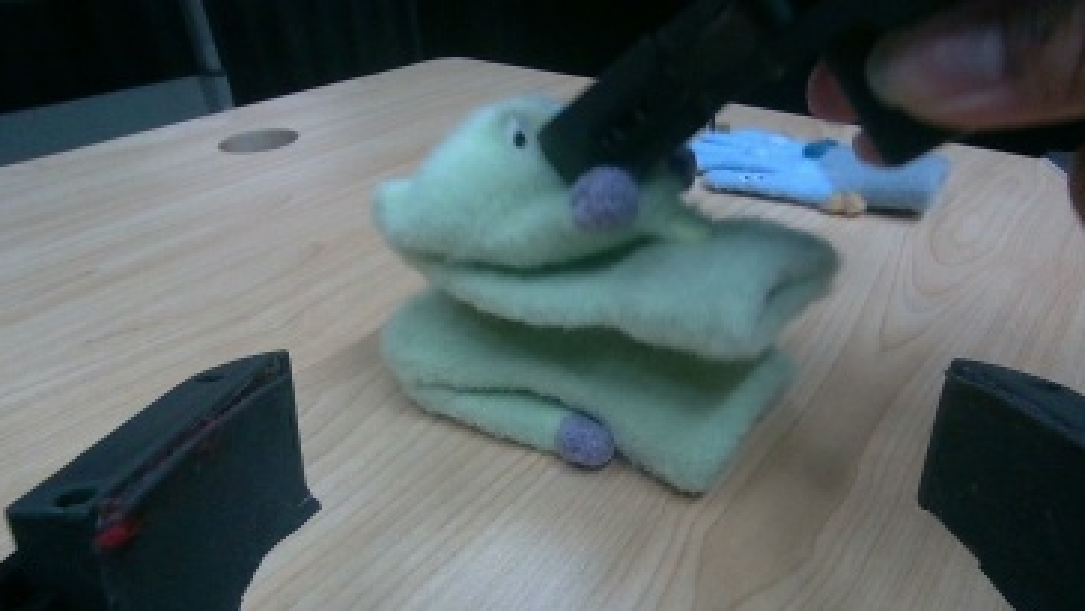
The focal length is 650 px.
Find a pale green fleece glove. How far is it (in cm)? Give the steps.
Position in the image: (591, 350)
Opposite edges: (372, 206), (788, 380)
Size in the image = √((788 - 372)² + (380 - 206)²) = 451 px
Actual size ≈ 12.5 cm
Depth = focal length × actual size / size in the image = 650 × 12.5 / 451 = 18.0 cm
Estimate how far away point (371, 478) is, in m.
0.177
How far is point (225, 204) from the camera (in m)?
0.335
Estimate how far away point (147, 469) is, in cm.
6.3
